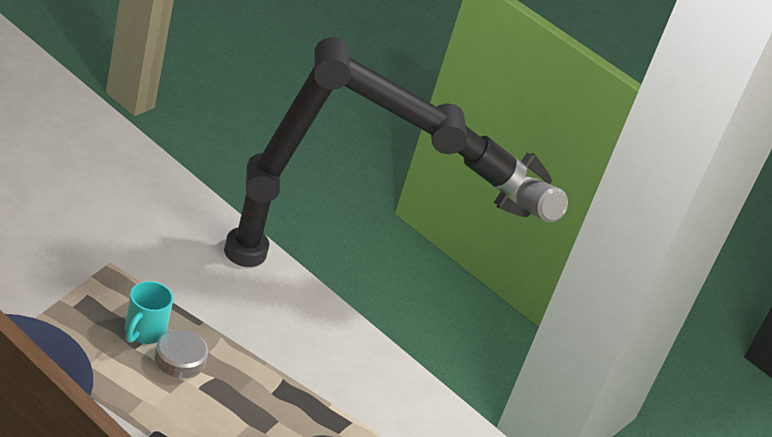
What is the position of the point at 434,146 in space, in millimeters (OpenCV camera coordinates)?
(82, -122, 2579)

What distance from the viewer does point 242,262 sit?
9.009 ft

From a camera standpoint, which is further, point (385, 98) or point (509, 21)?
point (509, 21)

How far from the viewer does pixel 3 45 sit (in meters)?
3.082

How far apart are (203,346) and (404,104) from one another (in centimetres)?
52.0

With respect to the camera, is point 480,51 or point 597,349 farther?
point 480,51

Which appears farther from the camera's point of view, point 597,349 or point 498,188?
point 597,349

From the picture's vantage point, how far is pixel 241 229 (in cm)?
272.8

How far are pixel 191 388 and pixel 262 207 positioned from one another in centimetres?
36.2

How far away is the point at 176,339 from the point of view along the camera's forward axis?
8.310 ft

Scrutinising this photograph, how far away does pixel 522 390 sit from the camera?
3.726m

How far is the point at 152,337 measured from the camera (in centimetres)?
255.0

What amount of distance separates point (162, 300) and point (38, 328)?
0.209m

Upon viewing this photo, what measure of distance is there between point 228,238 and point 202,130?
175.5 cm

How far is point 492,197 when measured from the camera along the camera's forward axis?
4.099 m

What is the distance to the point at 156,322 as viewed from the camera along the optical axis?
8.299 feet

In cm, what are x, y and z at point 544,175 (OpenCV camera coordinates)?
(28.0, -7.6, 270.7)
